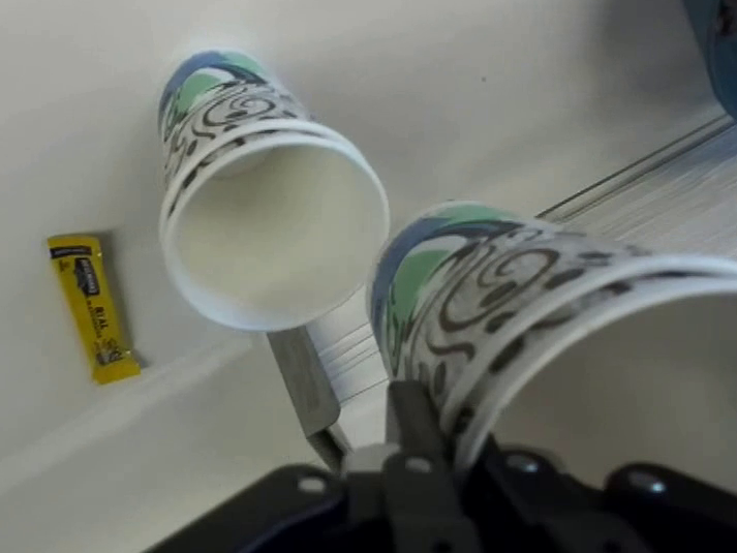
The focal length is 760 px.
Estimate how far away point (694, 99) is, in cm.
46.6
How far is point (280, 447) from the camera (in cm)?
57.6
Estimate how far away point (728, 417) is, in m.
0.168
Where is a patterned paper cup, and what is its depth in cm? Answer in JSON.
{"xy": [273, 206], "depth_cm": 31.7}
